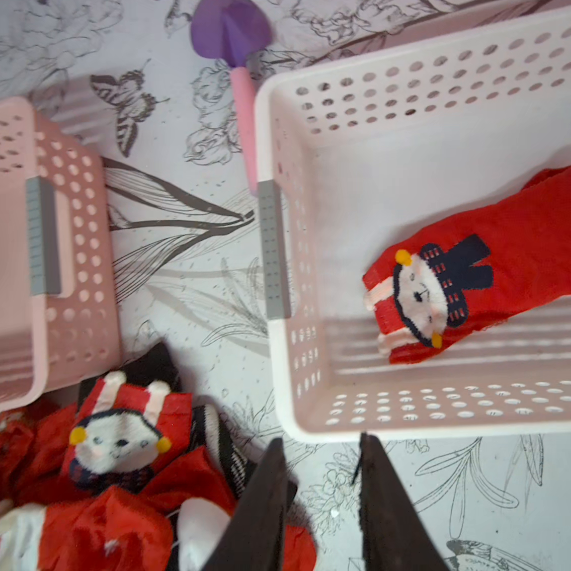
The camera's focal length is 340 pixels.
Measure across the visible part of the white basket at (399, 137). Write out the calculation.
Actual span ≈ 21.0 cm
Opposite edges: (532, 16), (556, 430)
Apparent span = √((556 − 532)² + (430 − 16)²) = 415 px
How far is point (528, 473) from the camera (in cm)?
23.9
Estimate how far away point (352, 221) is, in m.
0.277
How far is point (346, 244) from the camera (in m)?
0.275
